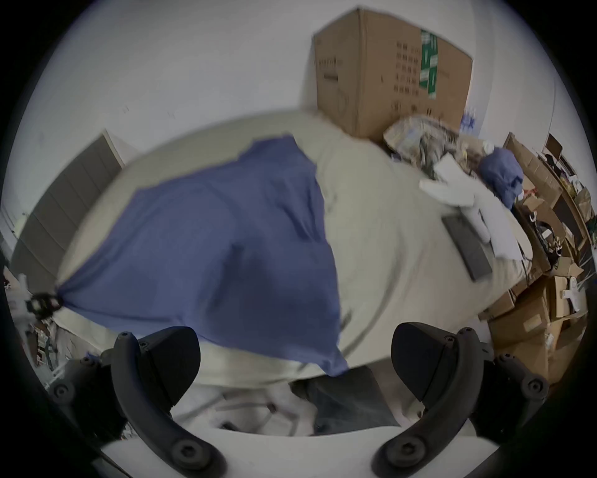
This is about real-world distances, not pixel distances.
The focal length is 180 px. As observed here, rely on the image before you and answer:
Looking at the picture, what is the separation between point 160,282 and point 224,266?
14.1 centimetres

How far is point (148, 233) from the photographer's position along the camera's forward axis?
332mm

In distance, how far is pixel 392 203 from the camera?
0.331m

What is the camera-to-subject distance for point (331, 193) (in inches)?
14.04

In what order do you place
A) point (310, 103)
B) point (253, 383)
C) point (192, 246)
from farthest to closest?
1. point (310, 103)
2. point (192, 246)
3. point (253, 383)

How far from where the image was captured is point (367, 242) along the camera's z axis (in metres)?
0.281

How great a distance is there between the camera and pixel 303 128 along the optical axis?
617 millimetres

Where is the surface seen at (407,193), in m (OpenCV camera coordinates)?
(0.251, -0.106, 0.350)

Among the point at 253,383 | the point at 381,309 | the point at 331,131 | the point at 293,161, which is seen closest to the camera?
the point at 253,383

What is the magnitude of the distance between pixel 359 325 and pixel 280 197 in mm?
268

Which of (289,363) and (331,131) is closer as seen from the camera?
(289,363)

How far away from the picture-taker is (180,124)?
811mm

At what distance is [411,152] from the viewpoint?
0.416 m

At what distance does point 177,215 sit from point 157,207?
122mm

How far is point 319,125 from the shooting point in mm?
635

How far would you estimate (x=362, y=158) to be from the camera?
1.455 feet

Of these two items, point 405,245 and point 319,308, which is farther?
point 405,245

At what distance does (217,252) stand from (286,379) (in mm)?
223

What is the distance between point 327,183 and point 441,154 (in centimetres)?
35.5

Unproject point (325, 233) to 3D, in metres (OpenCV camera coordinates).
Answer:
(0.044, -0.010, 0.292)

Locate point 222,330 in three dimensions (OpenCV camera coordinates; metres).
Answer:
(-0.098, 0.118, 0.196)

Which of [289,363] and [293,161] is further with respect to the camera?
[293,161]

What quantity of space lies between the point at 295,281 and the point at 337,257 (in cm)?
7.8
